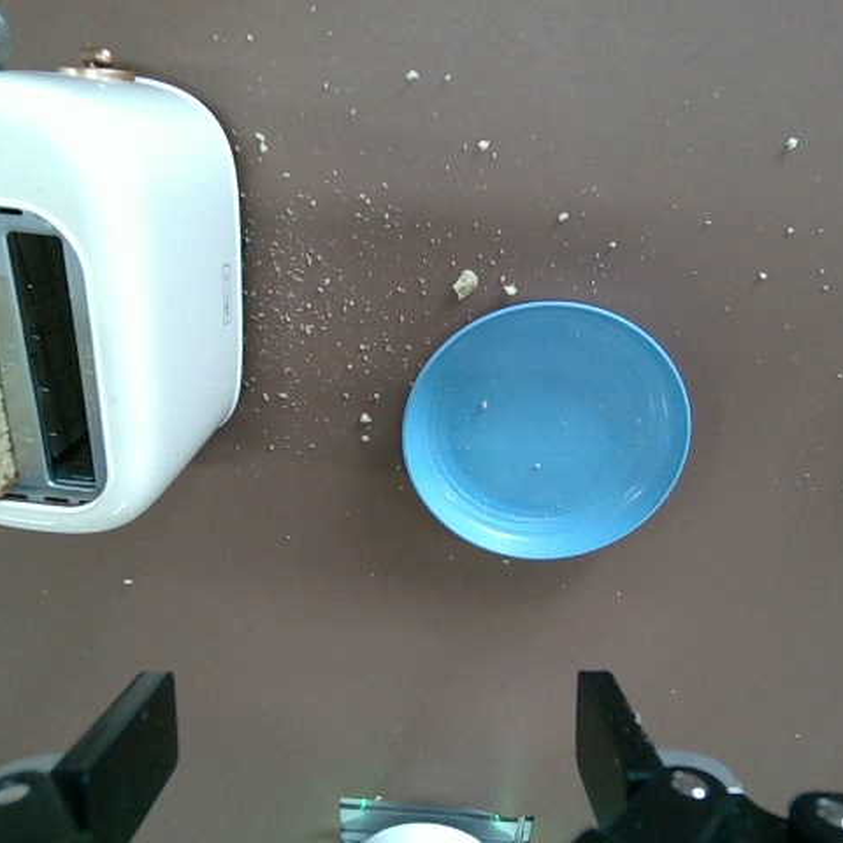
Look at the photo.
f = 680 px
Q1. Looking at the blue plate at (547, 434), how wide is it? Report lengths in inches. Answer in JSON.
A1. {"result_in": 7.7}

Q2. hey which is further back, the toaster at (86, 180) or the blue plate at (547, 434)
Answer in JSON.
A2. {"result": "blue plate"}

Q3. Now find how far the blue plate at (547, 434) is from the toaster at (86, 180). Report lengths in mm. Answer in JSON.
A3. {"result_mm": 327}

